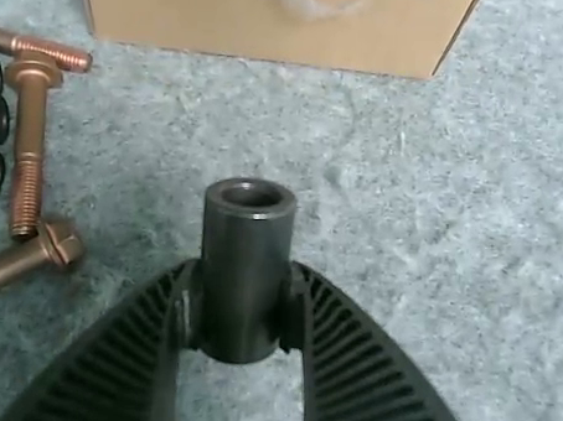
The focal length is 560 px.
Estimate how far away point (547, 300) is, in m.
0.205
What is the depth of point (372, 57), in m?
0.247
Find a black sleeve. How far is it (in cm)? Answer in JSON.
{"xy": [251, 221], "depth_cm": 11.3}
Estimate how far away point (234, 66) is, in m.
0.247
